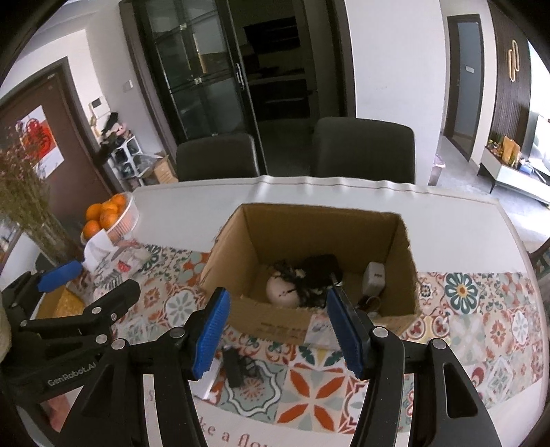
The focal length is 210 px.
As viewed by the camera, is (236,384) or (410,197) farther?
(410,197)

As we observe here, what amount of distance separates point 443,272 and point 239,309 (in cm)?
38.9

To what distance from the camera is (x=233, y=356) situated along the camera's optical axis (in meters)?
0.279

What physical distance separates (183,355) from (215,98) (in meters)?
1.726

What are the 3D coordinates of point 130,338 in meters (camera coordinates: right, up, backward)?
(-0.320, -0.220, -0.337)

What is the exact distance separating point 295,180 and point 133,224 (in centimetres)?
55.1

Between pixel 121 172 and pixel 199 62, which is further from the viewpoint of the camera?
pixel 121 172

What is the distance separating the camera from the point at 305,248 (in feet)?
1.128

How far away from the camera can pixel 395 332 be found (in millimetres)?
179

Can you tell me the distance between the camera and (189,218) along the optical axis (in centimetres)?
57.0

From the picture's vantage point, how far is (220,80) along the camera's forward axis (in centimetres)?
119.7

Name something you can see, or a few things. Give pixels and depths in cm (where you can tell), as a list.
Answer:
- cord (237, 368)
- white flat box (208, 378): 26.6 cm
- open cardboard box (406, 279): 20.6 cm
- white adapter (374, 276): 29.8 cm

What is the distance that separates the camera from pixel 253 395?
25.5 cm

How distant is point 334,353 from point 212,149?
28.21 inches

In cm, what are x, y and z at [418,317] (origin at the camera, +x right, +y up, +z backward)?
(13.0, -7.4, -15.4)

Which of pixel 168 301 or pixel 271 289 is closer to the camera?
pixel 271 289

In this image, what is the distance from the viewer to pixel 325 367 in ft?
0.885

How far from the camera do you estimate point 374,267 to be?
311 millimetres
